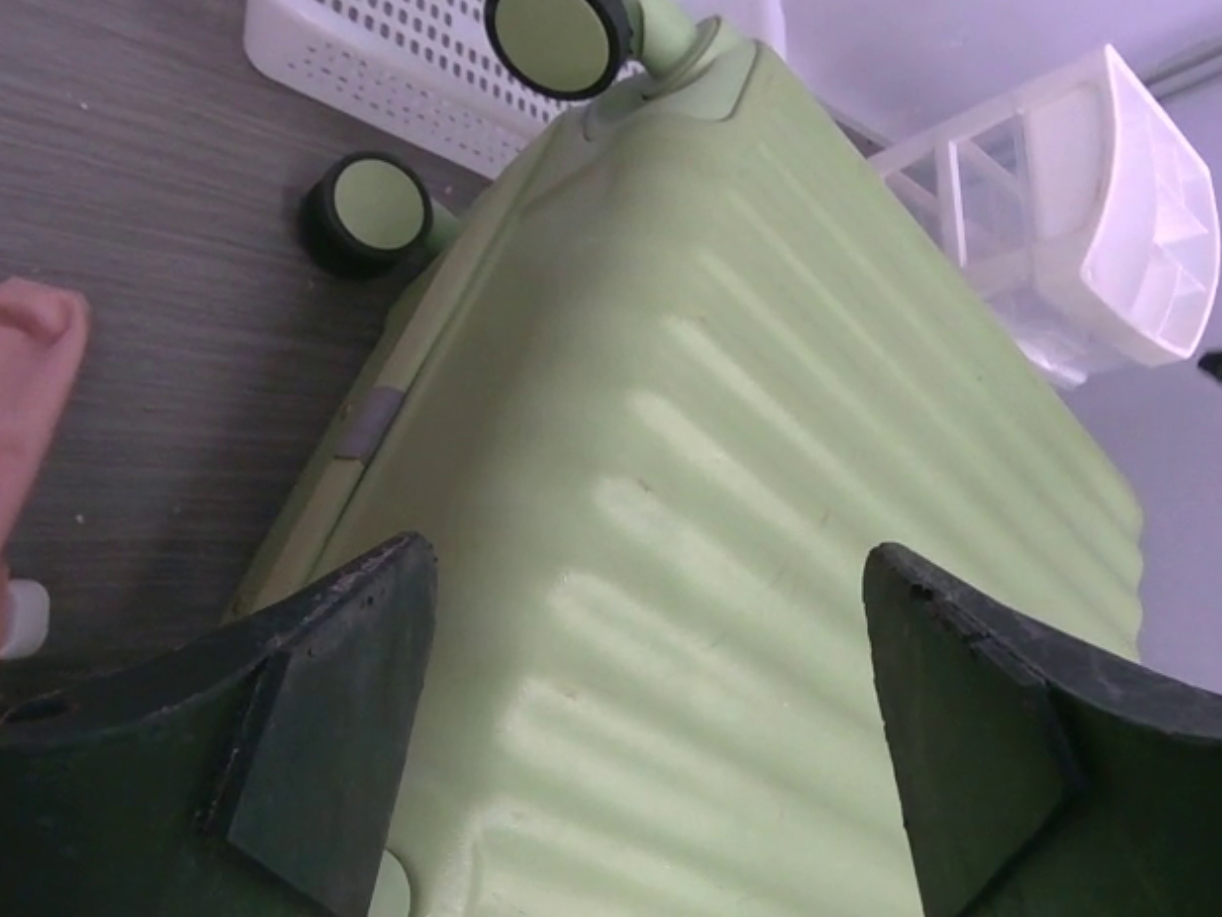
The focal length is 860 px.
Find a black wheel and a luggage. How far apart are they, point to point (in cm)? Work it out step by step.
Black wheel: at (367, 208), depth ≈ 41.8 cm
Luggage: at (700, 391), depth ≈ 26.3 cm
Offset across the image ≈ 18.5 cm
Depth offset = 41.8 - 26.3 = 15.5 cm
Distance = √(offset across the image² + depth offset²) = √(18.5² + 15.5²) = 24.1 cm
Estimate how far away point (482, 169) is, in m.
0.51
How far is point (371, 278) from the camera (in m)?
0.45
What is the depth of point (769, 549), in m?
0.27
